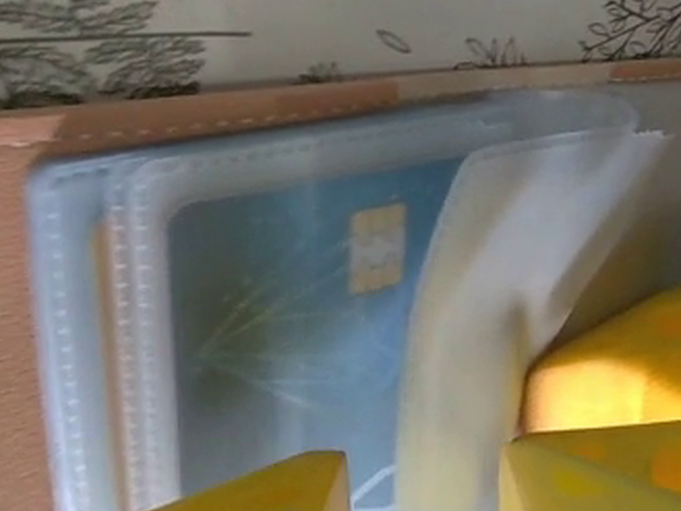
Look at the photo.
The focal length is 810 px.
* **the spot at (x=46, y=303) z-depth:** 9.1 cm
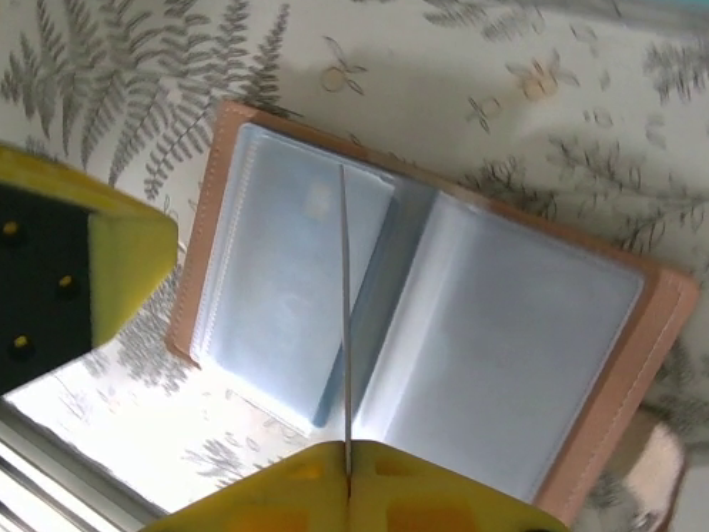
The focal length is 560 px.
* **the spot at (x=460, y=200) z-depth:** 16.5 cm
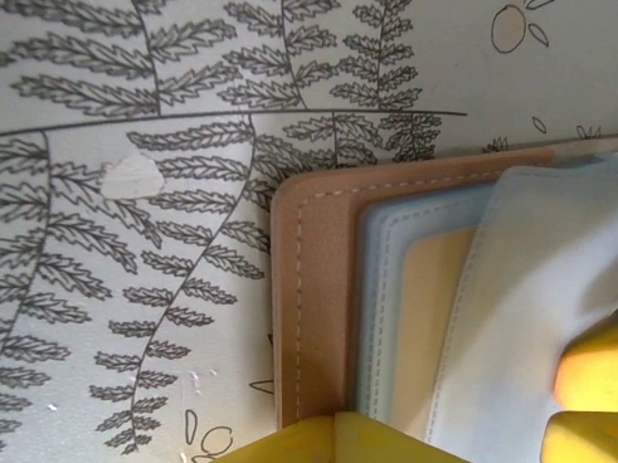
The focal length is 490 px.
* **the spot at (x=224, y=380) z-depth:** 8.0 cm
